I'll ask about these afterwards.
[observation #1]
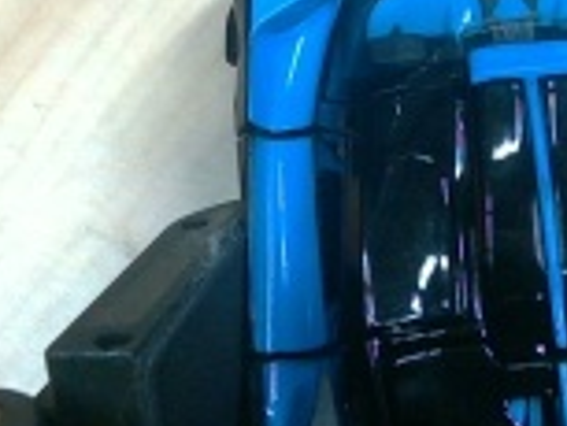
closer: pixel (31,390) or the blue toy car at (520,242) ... The blue toy car at (520,242).
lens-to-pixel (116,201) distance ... 15.4 cm.
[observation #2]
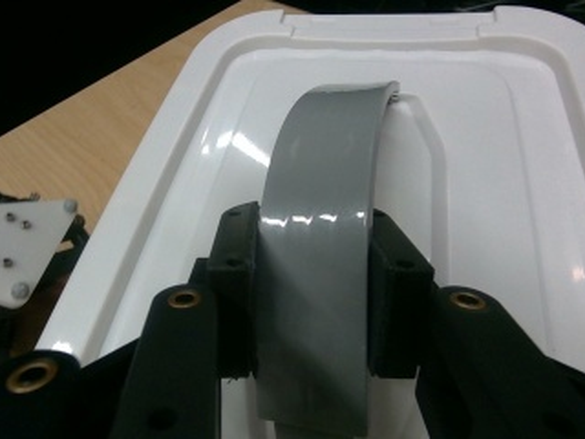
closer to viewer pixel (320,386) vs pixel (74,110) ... Pixel (320,386).
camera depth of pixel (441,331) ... 6.9 cm.
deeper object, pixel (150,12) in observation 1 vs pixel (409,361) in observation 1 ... Pixel (150,12) in observation 1.
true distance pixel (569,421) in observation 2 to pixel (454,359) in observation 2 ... 1.6 cm.
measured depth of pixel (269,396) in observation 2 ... 8.8 cm.
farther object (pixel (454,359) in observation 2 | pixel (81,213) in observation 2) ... Pixel (81,213) in observation 2.
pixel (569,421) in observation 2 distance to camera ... 5.0 cm.
